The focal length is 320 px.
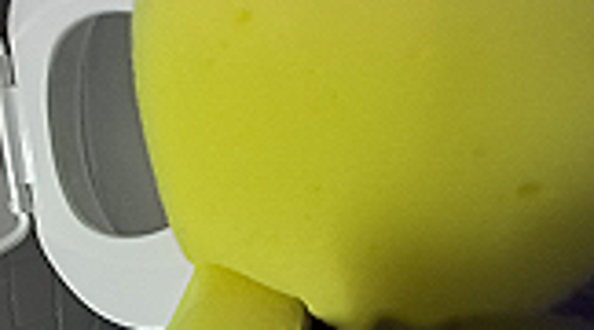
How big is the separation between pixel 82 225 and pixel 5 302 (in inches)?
20.51

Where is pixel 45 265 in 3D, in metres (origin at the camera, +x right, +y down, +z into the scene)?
(-0.561, 0.225, 0.687)

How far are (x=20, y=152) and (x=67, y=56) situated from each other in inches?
5.60

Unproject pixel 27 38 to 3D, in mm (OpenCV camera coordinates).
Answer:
(-322, -151, 369)

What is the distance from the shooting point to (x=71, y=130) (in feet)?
1.33

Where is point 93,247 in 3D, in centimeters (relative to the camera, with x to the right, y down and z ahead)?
(-21.6, 8.7, 32.9)

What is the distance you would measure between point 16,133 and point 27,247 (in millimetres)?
395

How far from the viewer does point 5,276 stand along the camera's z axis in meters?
0.63

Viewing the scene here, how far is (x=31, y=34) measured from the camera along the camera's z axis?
14.37 inches

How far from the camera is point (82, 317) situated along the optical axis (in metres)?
0.77

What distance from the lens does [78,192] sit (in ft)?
1.31

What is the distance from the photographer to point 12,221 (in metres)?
0.41

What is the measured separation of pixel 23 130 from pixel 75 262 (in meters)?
0.19

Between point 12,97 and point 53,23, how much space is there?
0.12 metres

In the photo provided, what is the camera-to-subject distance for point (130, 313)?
11.57 inches

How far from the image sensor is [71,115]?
402 mm

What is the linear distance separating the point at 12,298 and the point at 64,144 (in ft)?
1.63

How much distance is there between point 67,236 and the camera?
35.6cm
